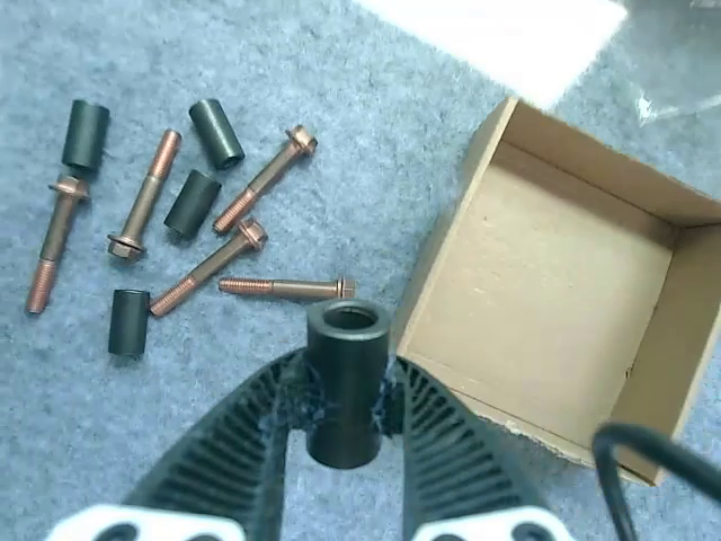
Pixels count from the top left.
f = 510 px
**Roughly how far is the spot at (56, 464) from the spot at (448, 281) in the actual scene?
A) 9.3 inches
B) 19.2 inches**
A

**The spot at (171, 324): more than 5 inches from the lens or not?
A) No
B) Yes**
B

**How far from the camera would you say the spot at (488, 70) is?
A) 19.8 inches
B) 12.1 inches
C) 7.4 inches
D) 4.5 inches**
B

